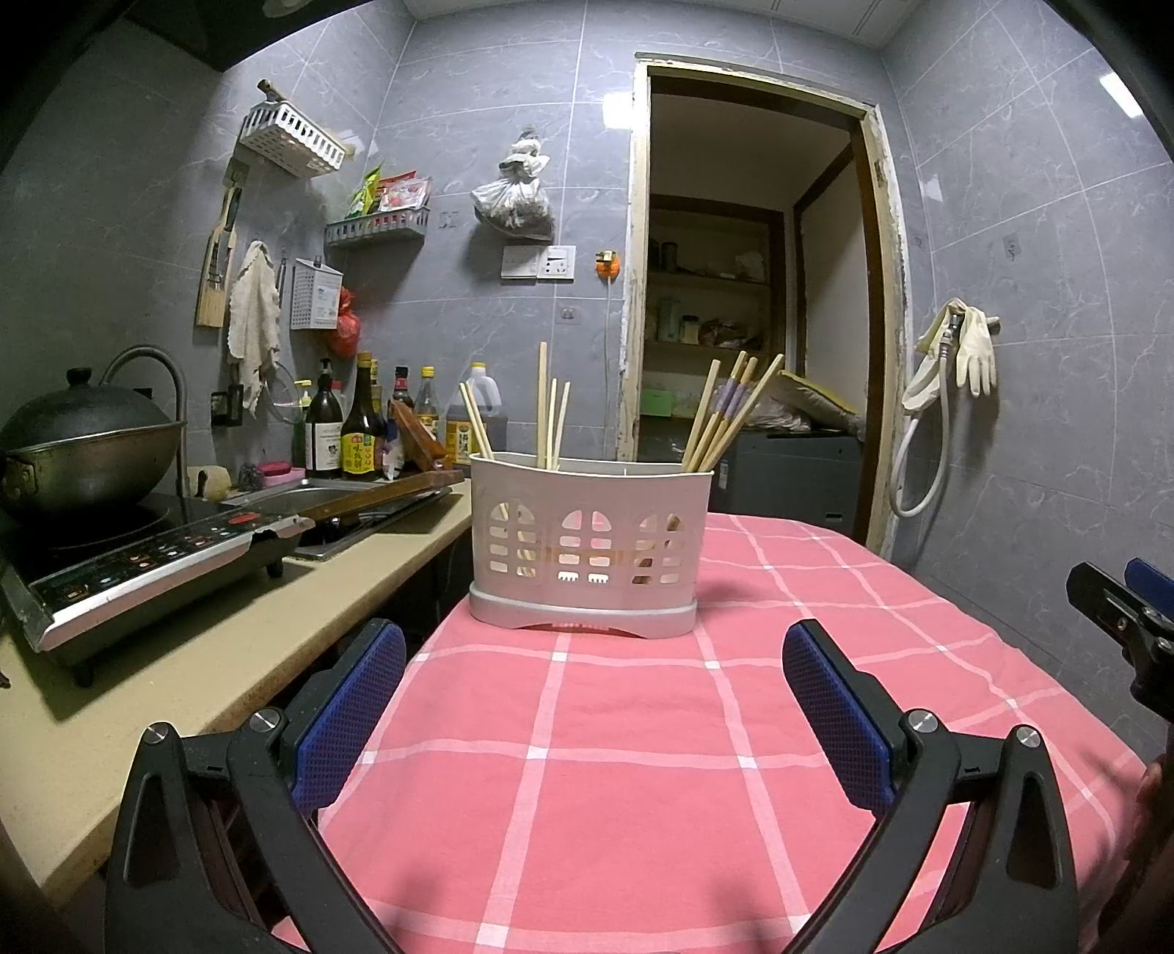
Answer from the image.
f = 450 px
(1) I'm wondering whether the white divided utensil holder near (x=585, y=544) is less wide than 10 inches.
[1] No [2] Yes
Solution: [2]
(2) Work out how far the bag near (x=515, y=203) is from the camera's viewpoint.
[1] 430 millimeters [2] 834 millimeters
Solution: [2]
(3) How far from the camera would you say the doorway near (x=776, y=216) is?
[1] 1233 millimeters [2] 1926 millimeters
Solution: [2]
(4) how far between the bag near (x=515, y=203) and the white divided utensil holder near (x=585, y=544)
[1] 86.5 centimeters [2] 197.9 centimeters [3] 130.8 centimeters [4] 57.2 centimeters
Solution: [1]
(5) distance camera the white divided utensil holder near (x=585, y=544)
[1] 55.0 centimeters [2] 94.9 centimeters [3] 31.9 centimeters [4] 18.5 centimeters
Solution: [3]
